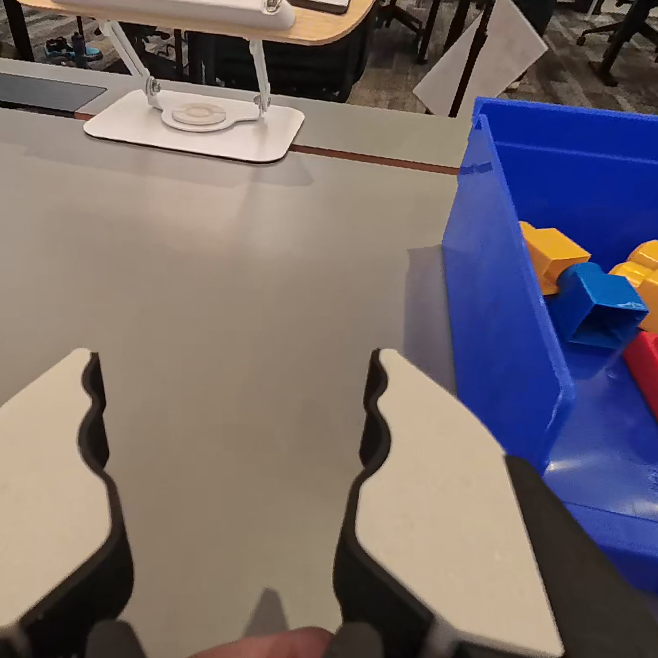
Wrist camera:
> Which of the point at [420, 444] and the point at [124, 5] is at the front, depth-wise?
the point at [420, 444]
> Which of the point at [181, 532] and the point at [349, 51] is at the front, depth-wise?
the point at [181, 532]
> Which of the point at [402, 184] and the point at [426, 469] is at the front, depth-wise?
the point at [426, 469]
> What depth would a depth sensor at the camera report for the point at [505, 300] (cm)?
21.7 centimeters
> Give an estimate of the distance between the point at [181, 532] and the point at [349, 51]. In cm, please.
172.1 centimeters
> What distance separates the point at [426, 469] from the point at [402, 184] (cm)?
44.3 centimeters
